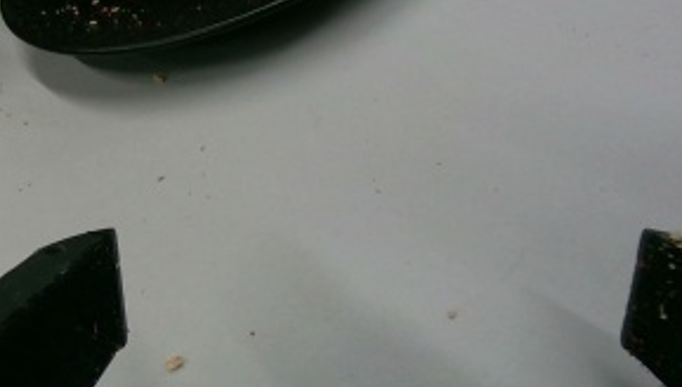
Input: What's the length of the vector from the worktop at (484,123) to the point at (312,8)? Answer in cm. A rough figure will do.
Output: 10
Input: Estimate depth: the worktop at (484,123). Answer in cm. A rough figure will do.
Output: 15
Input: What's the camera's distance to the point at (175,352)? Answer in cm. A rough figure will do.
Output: 13
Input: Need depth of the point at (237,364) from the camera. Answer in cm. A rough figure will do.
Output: 12
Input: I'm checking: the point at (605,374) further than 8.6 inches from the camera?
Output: No
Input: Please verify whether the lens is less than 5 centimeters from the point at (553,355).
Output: No
